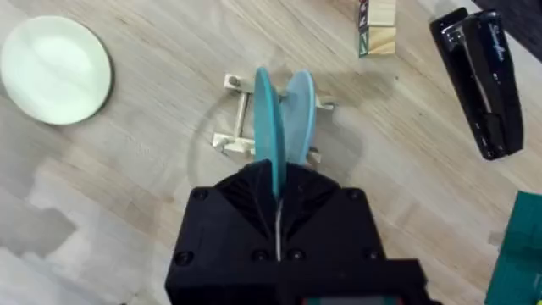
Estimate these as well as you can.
**Question:** distance from camera to the surface at column 312, row 13? No need to be exact.
**Answer:** About 14 in.

**Question:** What's the distance to the surface at column 423, row 229 from the camera position? No need to be exact.
**Answer:** About 16 in.

**Question:** How much distance separates the camera from the surface at column 225, row 98? No need to be exact.
**Answer:** About 14 in.

**Question:** How far is the surface at column 225, row 98 located from the surface at column 205, row 99? No need to be exact.
**Answer:** About 1 in.

**Question:** Straight-line distance, the surface at column 418, row 66 to the surface at column 382, row 135? No need to be exact.
**Answer:** About 4 in.

**Question:** Camera-to-surface at column 382, row 135 range? No need to be exact.
**Answer:** About 15 in.

